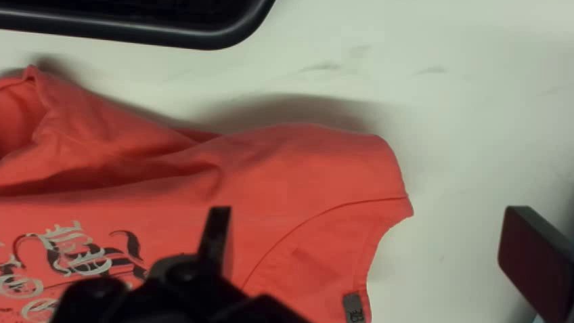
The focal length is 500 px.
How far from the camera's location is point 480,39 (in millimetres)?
313

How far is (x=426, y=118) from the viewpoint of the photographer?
33.0 centimetres

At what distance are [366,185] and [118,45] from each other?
0.554 ft

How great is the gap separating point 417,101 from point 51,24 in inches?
8.71

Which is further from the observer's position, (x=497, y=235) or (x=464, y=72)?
(x=497, y=235)

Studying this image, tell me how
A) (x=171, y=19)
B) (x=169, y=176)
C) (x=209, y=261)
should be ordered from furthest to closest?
(x=169, y=176)
(x=171, y=19)
(x=209, y=261)

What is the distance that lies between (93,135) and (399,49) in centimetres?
19.0

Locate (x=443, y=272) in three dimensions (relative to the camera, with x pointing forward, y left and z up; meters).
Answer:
(0.386, -0.119, -0.085)

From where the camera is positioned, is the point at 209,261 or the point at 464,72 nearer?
the point at 209,261

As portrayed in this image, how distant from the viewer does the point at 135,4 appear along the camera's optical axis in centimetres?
27.6

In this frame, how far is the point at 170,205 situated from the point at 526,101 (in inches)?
9.41

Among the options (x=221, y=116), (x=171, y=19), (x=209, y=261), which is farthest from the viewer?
(x=221, y=116)

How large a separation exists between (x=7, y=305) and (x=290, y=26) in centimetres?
24.2

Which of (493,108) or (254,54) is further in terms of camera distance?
(493,108)

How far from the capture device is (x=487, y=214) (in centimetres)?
36.8

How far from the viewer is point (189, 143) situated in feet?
0.98

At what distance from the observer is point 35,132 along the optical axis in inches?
10.48

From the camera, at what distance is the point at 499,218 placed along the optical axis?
0.37 meters

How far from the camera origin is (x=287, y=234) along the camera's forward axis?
32.5 cm

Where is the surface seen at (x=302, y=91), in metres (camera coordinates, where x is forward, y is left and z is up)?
(0.313, -0.010, 0.044)

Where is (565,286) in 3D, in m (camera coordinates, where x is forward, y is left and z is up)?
(0.128, -0.070, -0.032)

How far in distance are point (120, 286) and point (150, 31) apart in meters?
0.18

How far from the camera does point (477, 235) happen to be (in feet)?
1.23
